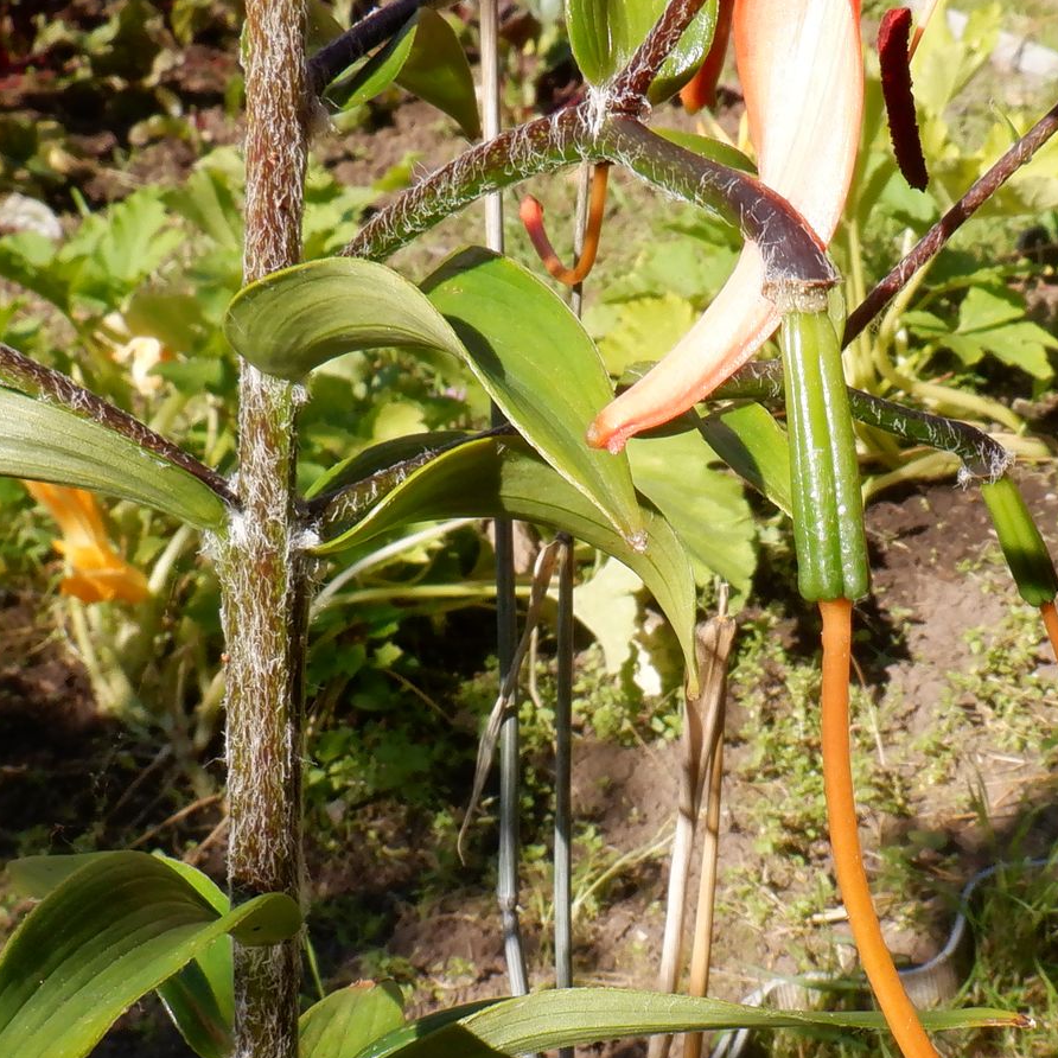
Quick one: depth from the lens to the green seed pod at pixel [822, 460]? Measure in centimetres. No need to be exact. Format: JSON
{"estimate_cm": 17}
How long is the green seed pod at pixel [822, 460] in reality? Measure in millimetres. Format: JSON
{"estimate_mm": 21}
